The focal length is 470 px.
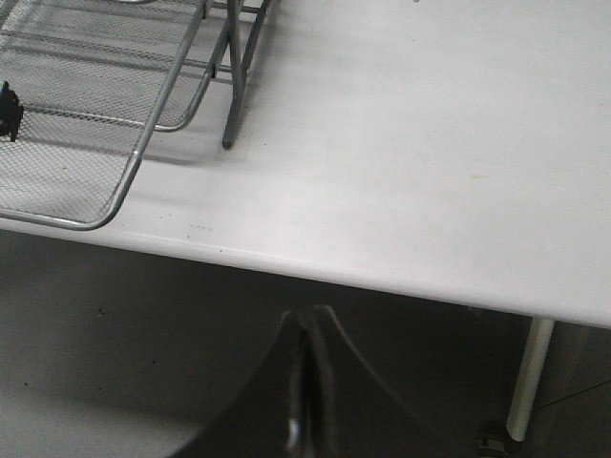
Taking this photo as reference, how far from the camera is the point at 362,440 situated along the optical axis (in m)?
0.062

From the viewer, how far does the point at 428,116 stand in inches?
19.29

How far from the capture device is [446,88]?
0.512 metres

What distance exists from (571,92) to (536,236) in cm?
19.9

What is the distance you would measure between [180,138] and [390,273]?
0.791 feet

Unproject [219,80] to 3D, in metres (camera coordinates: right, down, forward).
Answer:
(-0.089, -0.147, 0.506)

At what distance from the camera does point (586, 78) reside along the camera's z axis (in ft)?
1.731

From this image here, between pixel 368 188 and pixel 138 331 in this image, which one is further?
pixel 138 331

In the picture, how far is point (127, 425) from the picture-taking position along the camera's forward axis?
1.083m

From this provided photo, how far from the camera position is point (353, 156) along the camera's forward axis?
460mm

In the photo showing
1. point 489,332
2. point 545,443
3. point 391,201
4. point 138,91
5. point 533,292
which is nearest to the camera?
point 533,292

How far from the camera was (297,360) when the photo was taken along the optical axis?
8.7 cm

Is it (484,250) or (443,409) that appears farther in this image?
(443,409)

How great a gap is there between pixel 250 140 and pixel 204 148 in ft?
0.148

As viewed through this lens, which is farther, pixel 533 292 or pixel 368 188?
pixel 368 188

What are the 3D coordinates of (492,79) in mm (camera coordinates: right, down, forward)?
(208, -152, 521)

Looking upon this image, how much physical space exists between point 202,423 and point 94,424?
245mm

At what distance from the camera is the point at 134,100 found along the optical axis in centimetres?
47.9

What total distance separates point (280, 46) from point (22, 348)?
41.73 inches

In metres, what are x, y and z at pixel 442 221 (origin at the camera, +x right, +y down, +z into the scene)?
(0.126, 0.003, 0.425)

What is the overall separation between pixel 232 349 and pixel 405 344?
0.427 metres

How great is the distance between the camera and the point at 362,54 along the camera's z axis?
536mm

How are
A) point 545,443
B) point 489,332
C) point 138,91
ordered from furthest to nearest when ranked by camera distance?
point 489,332 > point 545,443 > point 138,91
